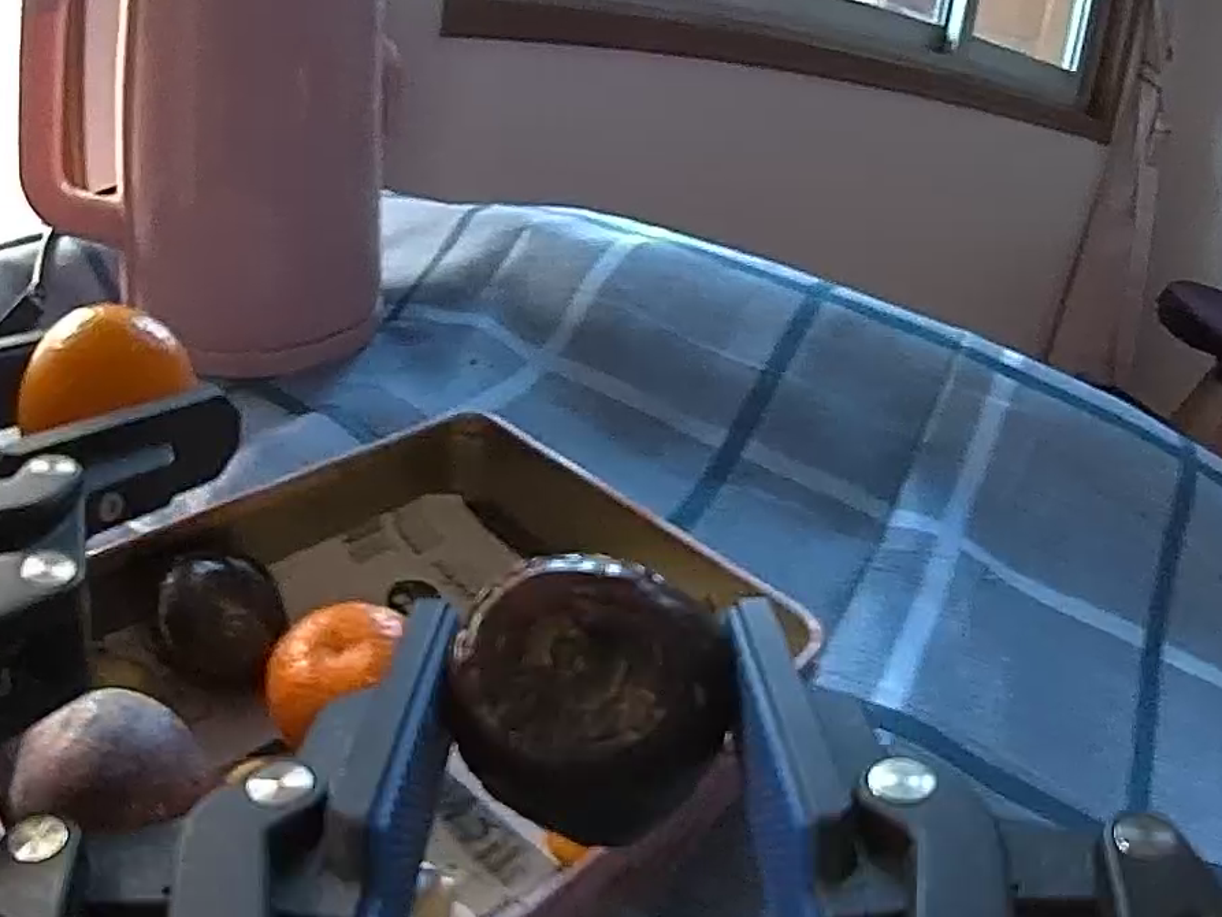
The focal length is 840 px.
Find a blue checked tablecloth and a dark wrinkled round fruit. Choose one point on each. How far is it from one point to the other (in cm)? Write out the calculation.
Blue checked tablecloth: pixel (1022, 515), depth ≈ 32.7 cm
Dark wrinkled round fruit: pixel (590, 691), depth ≈ 10.1 cm
Gap in the image plane ≈ 19.0 cm
Depth gap = 32.7 - 10.1 = 22.6 cm
Straight-line distance = √(gap in the image plane² + depth gap²) = √(19.0² + 22.6²) = 29.5 cm
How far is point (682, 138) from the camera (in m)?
1.329
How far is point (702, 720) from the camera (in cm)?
10.0
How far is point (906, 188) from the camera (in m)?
1.640
